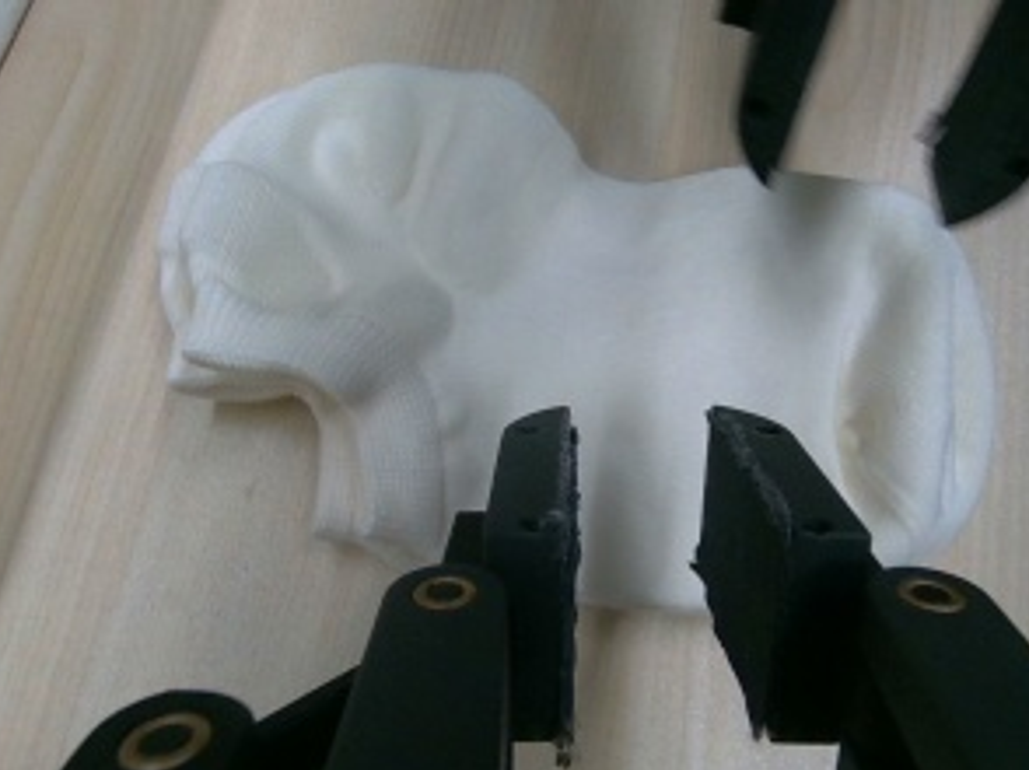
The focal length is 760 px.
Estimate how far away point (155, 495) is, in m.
0.14
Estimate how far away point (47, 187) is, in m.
0.15
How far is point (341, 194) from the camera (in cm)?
15.5
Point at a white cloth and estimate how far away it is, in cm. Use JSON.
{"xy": [421, 278], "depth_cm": 15.2}
